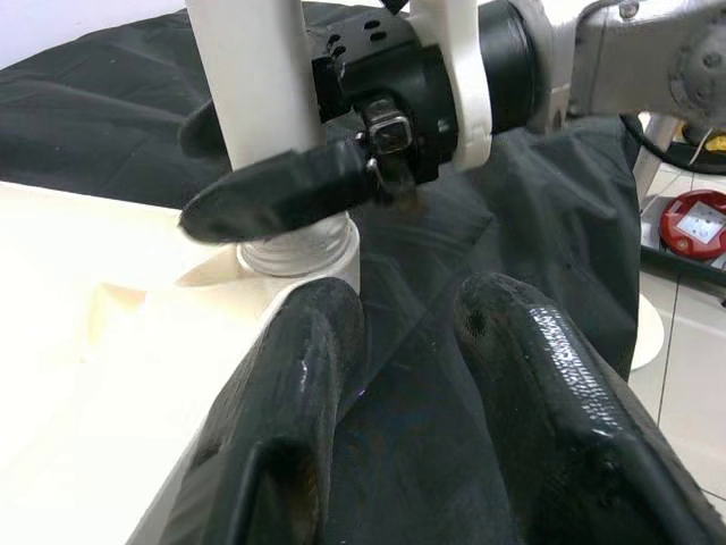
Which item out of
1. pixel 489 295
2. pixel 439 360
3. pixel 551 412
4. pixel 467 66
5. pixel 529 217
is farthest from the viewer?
pixel 529 217

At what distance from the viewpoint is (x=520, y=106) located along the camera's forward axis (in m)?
0.170

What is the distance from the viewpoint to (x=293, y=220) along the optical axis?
153mm

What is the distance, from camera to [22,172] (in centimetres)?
33.1

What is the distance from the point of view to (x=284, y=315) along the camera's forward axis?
79mm

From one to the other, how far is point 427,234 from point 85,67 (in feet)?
1.430

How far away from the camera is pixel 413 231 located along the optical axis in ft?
0.897

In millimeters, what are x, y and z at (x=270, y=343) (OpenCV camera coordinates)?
(-15, 11, 71)

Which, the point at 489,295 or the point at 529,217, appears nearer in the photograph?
the point at 489,295

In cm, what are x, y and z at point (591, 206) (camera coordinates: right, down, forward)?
(14.4, -4.2, 29.3)

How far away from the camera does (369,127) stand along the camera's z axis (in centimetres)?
14.7

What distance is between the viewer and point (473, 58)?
148mm

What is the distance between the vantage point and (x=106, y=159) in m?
0.338

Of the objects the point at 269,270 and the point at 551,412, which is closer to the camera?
the point at 551,412

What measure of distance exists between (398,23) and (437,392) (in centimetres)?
14.4

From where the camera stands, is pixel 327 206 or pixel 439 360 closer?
pixel 327 206

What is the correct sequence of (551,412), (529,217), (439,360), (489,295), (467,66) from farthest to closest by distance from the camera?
(529,217) → (439,360) → (467,66) → (489,295) → (551,412)

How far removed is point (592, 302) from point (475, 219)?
0.268ft

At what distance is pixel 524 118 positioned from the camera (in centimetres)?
17.6

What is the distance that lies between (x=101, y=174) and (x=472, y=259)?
0.866 feet

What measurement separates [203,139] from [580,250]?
0.214 metres

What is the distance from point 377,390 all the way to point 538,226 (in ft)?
0.495

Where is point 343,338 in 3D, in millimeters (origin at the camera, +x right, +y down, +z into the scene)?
(-4, 12, 85)
